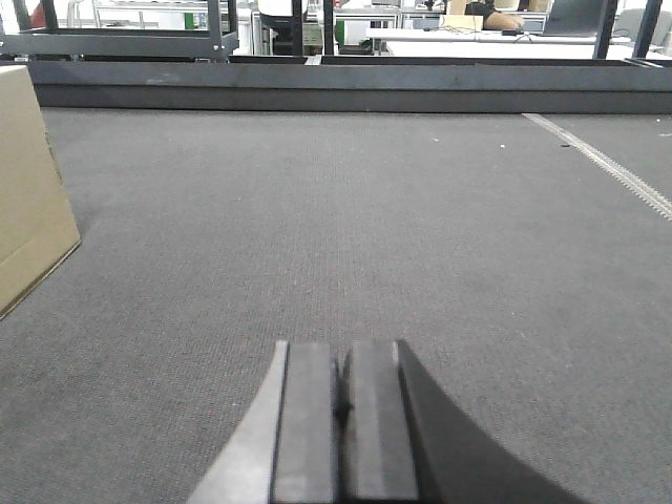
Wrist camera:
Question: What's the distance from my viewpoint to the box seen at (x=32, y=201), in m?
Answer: Roughly 0.412 m from the viewpoint.

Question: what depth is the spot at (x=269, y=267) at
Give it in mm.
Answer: The spot at (x=269, y=267) sits about 447 mm away.

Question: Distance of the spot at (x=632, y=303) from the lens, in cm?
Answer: Maybe 39.8 cm.

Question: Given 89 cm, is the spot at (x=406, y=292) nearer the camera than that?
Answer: yes

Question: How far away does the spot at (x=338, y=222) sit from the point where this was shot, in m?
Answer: The depth is 0.532 m.

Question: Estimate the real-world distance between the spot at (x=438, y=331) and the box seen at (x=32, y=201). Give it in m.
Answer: About 0.328 m.

